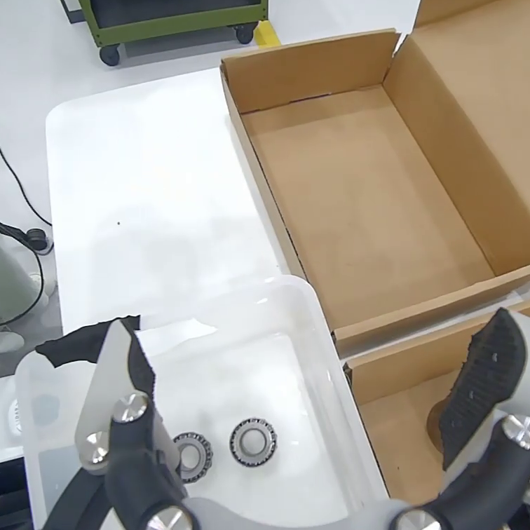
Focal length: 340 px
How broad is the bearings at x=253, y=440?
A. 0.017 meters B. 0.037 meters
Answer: B
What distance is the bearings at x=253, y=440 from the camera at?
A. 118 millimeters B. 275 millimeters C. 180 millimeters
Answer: B
